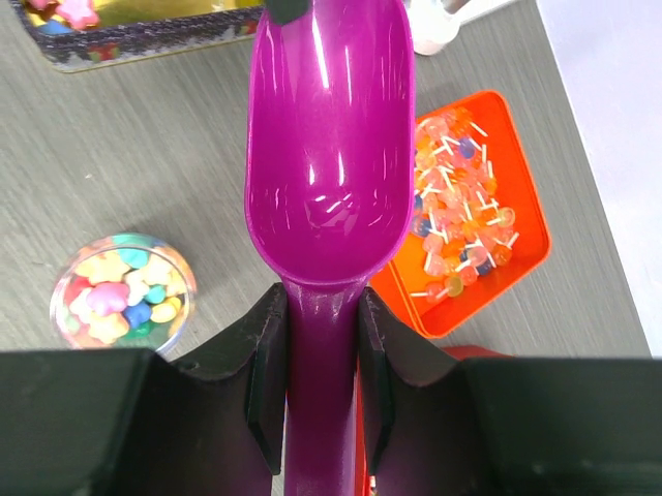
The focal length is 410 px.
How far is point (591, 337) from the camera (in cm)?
53.8
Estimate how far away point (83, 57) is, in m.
0.27
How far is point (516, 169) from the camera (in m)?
0.41
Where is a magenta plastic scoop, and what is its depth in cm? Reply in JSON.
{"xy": [329, 164], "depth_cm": 15.3}
